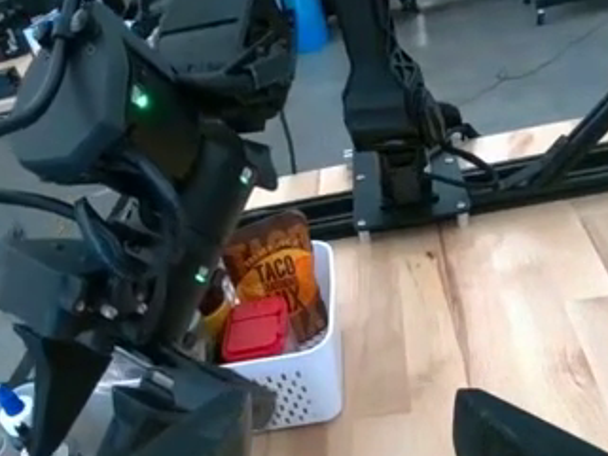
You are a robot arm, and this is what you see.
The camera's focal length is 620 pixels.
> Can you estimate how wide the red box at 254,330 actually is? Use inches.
1.9 inches.
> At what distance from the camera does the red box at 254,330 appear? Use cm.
46.7 centimeters.
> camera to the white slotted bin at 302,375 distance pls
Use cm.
45.0 centimeters.
